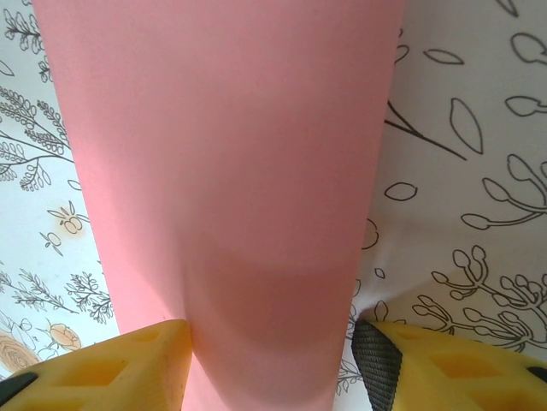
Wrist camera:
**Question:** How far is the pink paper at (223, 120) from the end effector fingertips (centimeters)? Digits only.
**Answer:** 6.1

